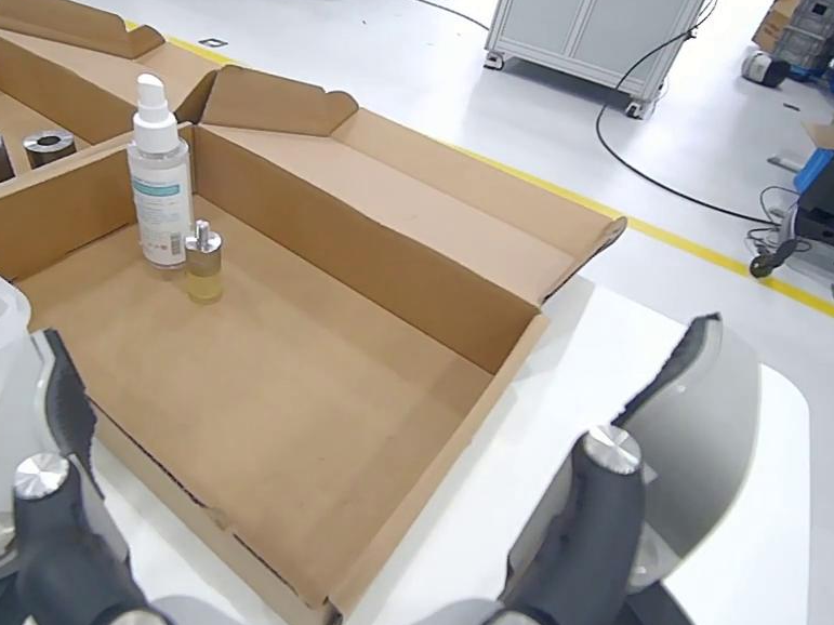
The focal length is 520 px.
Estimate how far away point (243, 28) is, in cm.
277.2
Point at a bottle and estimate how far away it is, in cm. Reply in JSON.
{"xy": [158, 157], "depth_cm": 34.1}
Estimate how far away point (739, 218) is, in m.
1.964
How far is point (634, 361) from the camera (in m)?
0.405
